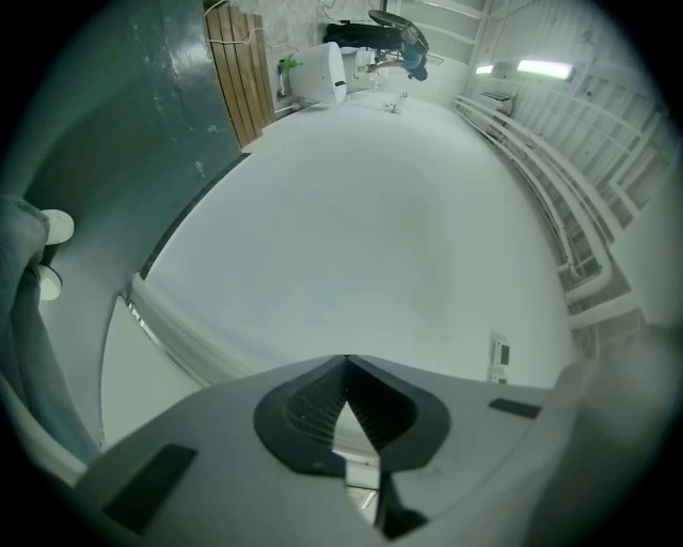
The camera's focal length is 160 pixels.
<question>Determine the additional camera distance of pixel column 426, row 198 over pixel column 260, row 307. Reply in plain English.</question>
<answer>Along the depth axis, pixel column 426, row 198 lies beyond pixel column 260, row 307 by 0.234 m.</answer>
<question>depth of pixel column 271, row 222
Reply in plain English.</question>
<answer>The camera sees pixel column 271, row 222 at a depth of 0.576 m.</answer>
<question>Guess how far pixel column 360, row 339 is from the lens. Reply in plain English.</question>
<answer>The z-distance from the camera to pixel column 360, row 339 is 0.415 m.</answer>
<question>Report the depth value at pixel column 469, row 253. Reply in plain English.</question>
<answer>Pixel column 469, row 253 appears at a camera distance of 0.552 m.</answer>
